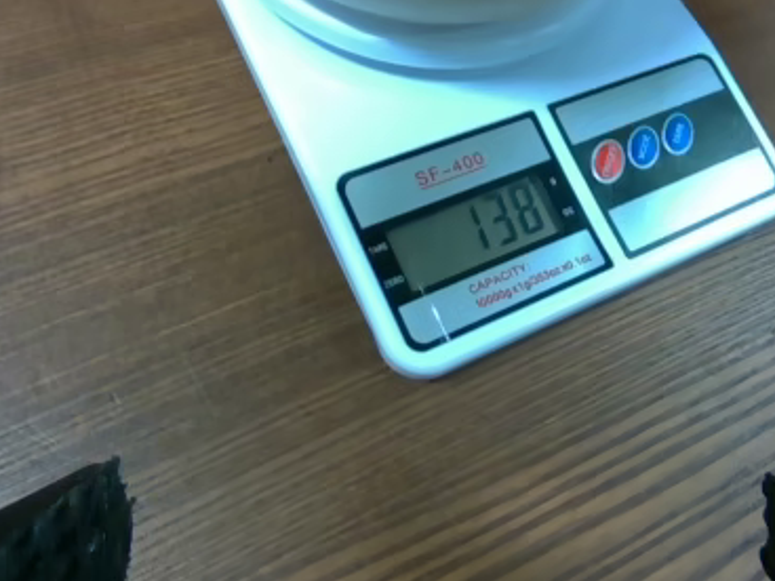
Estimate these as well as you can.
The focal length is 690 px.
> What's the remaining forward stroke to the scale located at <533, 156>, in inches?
5.3 in
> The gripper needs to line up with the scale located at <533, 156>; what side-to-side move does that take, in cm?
right by 2.2 cm
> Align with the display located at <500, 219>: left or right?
right
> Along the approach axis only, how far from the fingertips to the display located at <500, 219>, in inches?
4.6 in
